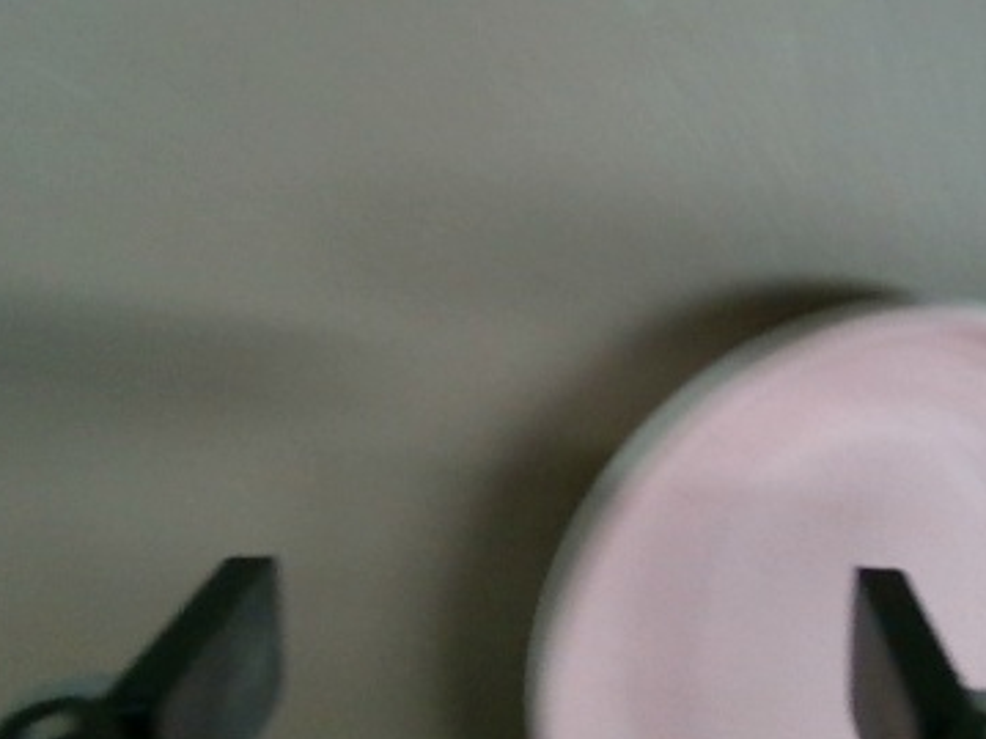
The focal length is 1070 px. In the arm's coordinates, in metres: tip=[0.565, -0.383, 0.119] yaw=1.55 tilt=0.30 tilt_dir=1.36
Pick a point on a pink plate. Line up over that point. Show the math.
Pink plate: pixel (957, 449)
Spot straight below the gripper: (463, 416)
Gap right in the picture ~ 0.130 m
Gap up in the picture ~ -0.017 m
Picture right, in the arm's axes = (cos(yaw), sin(yaw)) = (cos(1.55), sin(1.55)) = (0.021, 1.000)
Picture up, in the arm's axes = (-sin(yaw), cos(yaw)) = (-1.000, 0.021)
Move = gap right * picture right + gap up * picture up = 0.130 * (0.021, 1.000) + (-0.017) * (-1.000, 0.021) = (0.020, 0.130) m
New position = tip + move = (0.565, -0.383) + (0.020, 0.130) = (0.585, -0.253) m
Length of the move = sqrt(0.020**2 + 0.130**2) = 0.132 m
Lined up before the move (within 0.02 m)? 0.132 >= 0.02, so no
